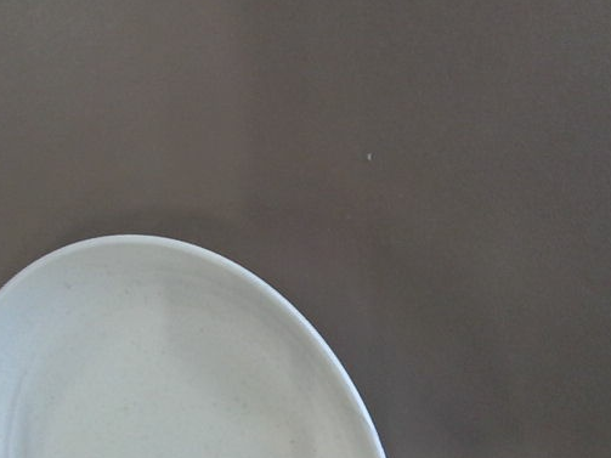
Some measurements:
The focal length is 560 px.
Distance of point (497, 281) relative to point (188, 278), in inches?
4 in
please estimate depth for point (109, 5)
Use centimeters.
24 cm
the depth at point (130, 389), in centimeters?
22 cm
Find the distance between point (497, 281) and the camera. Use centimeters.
18 cm
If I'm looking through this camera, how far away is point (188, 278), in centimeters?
21 cm
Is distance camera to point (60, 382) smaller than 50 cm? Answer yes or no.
yes
